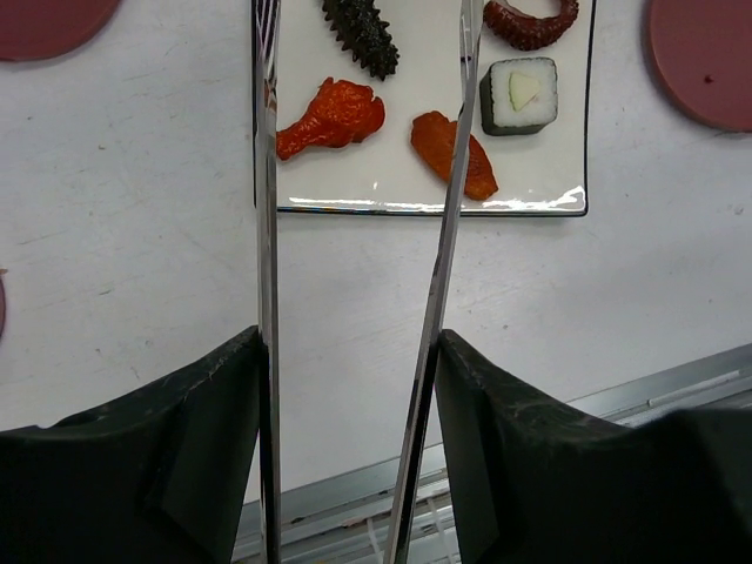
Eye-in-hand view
### How much is the width of the sushi roll, in millimeters?
45 millimetres

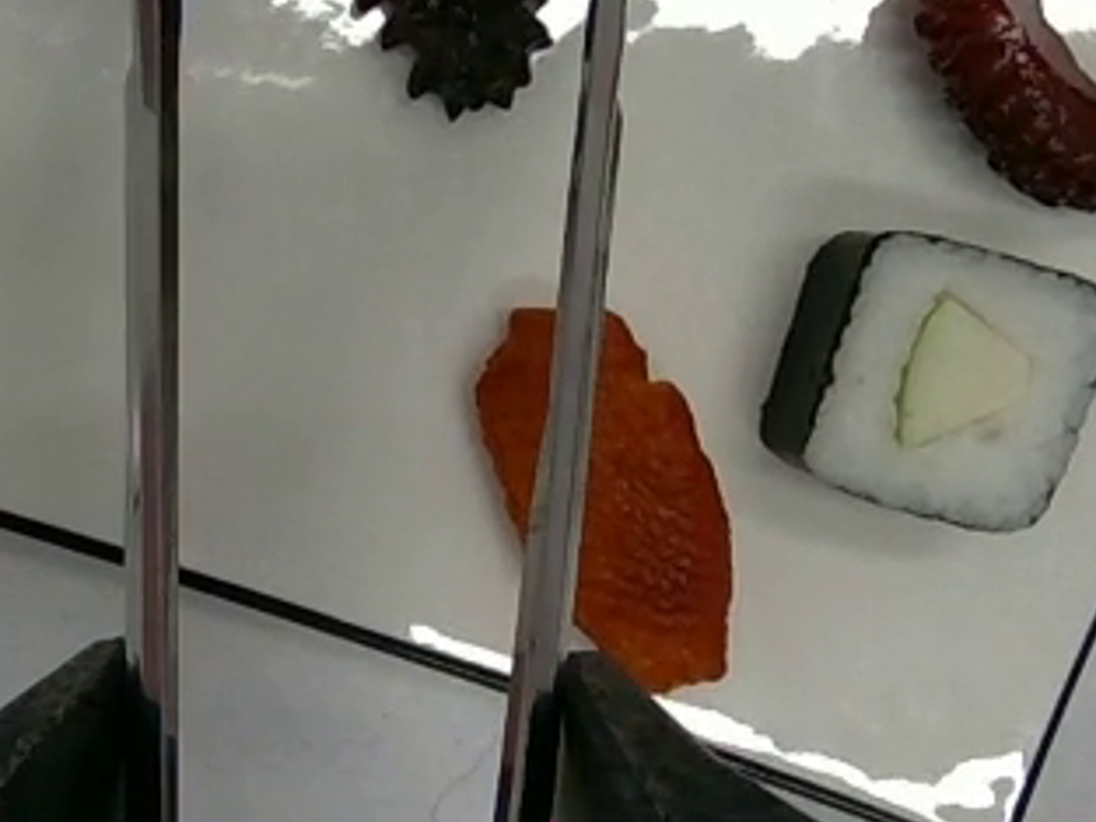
### How much is the width of the white sushi roll at pixel <940, 369>, in millimeters?
45 millimetres

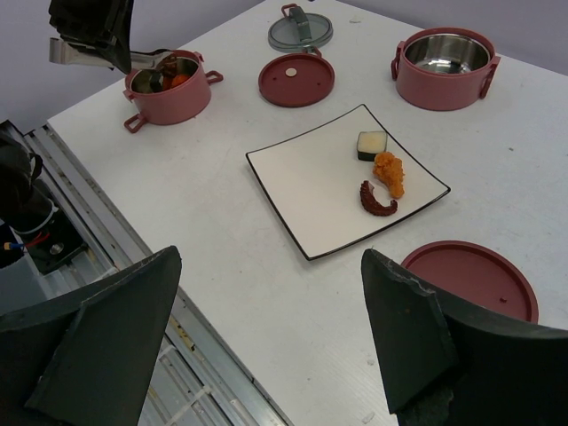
### How much is the width of the dusty-red lunch box bowl at pixel <462, 58>, in millimeters?
163 millimetres

